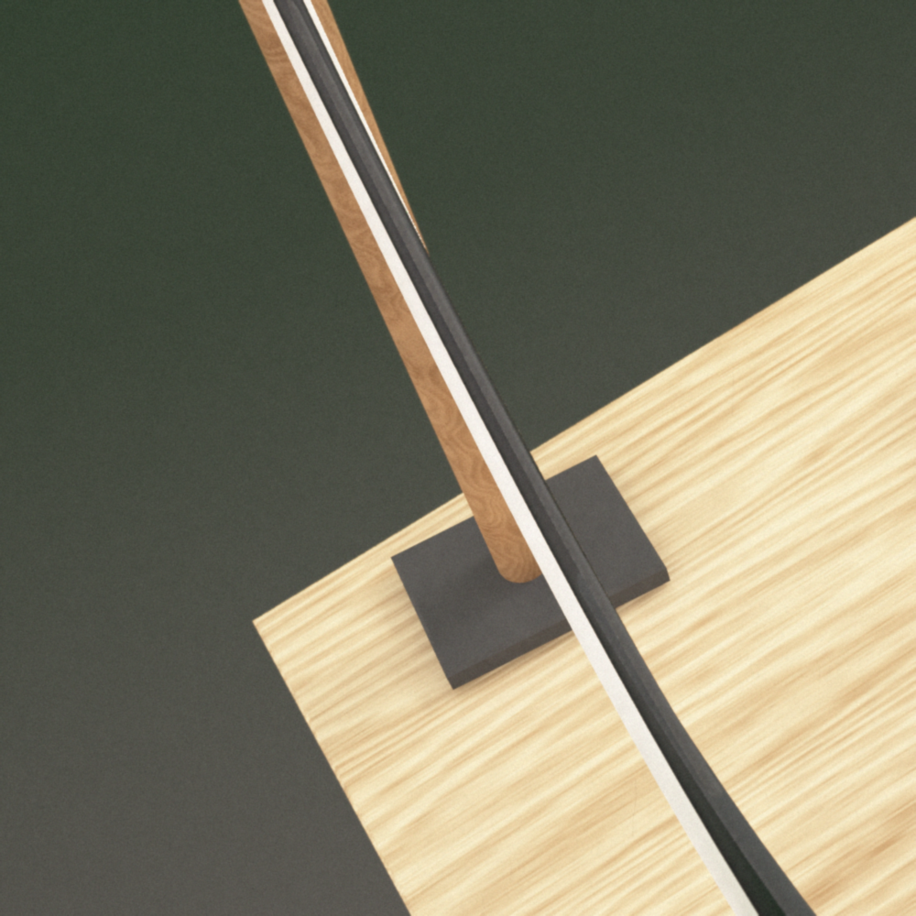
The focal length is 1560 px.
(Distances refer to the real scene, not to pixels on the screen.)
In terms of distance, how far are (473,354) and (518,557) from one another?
10.54 inches

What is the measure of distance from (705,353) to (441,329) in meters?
0.351

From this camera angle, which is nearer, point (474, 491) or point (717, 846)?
point (717, 846)

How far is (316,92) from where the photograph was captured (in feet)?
1.536

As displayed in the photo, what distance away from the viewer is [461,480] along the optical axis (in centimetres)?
65.3

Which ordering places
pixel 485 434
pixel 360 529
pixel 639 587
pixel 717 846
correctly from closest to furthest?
pixel 717 846, pixel 485 434, pixel 639 587, pixel 360 529

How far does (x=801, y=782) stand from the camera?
2.078 feet

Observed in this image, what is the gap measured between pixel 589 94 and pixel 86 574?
92.8cm

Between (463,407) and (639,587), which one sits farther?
(639,587)

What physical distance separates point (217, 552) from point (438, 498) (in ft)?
0.882

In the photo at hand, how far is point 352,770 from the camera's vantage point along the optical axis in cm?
69.2

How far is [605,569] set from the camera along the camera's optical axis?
70.2 centimetres

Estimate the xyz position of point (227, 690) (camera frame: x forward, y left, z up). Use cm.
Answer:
(169.9, 25.1, -25.3)

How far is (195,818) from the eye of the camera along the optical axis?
1.614m

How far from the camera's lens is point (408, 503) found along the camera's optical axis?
5.861ft

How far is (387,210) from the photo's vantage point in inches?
17.68

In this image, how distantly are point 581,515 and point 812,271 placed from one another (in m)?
1.192

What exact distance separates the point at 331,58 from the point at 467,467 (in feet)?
0.737

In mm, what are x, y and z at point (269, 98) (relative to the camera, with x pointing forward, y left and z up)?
(2312, 279, 533)

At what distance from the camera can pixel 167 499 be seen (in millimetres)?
1889

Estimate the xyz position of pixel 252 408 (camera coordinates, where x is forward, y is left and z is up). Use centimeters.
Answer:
(194.2, 25.6, 6.1)

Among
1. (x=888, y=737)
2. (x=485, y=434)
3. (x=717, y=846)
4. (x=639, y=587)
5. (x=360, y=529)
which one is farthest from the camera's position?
(x=360, y=529)
